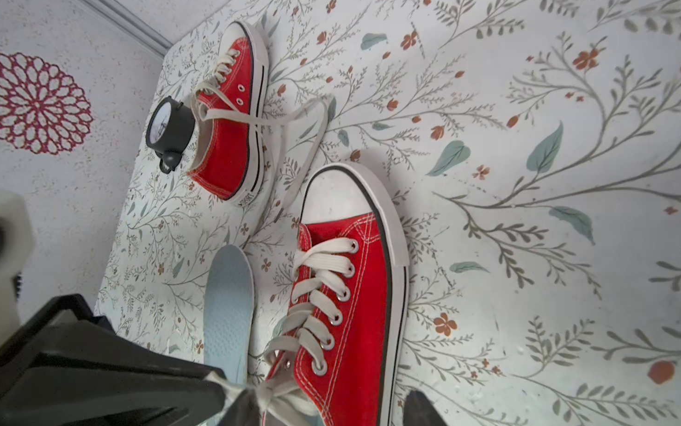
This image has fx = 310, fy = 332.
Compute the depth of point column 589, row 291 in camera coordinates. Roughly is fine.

Approximately 173 mm

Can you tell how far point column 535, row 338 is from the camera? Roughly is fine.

Approximately 179 mm

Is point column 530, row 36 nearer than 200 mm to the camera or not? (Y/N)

N

